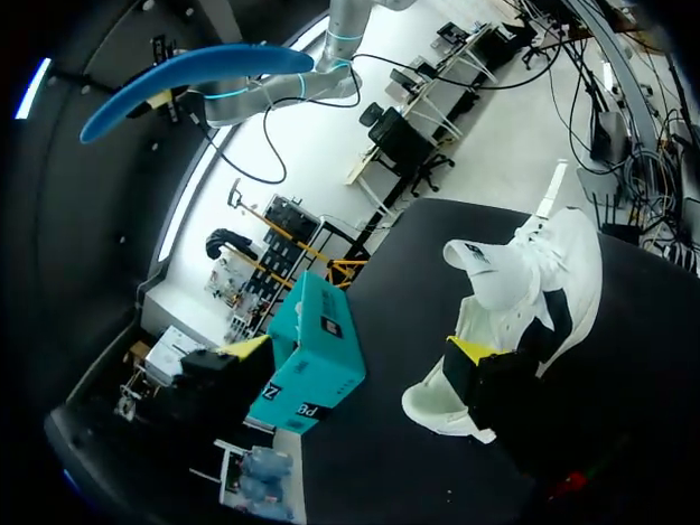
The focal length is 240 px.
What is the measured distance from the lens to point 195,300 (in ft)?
11.190

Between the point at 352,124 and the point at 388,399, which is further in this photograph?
the point at 352,124

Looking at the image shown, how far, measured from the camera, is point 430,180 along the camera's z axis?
2.611 metres

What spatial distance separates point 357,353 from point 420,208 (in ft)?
1.442

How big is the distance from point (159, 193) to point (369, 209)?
319.6 cm

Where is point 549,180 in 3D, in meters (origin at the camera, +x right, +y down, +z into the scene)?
(1.256, -0.511, 1.024)

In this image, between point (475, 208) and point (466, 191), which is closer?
point (475, 208)

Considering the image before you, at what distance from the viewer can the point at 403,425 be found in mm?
287

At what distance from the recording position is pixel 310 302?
570mm

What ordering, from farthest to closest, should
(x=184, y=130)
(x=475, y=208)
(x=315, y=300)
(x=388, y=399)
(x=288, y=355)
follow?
(x=184, y=130), (x=288, y=355), (x=315, y=300), (x=475, y=208), (x=388, y=399)

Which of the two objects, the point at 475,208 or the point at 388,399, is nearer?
the point at 388,399

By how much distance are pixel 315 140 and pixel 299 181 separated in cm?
61.2

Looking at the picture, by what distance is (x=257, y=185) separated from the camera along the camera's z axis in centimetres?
295.8

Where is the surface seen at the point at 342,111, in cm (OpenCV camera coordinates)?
(-11.9, -206.3, 275.5)

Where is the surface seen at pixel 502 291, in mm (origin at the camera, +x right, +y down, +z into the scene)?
(115, 23, 151)

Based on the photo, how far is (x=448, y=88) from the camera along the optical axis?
8.801 ft

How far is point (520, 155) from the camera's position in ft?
4.489

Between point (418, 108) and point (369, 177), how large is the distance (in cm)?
126.3

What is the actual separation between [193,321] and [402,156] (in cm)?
374.3

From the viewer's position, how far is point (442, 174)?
2.455 m

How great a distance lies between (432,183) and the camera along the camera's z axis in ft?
8.431

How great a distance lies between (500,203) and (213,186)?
136.18 inches

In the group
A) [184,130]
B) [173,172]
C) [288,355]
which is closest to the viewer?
[288,355]
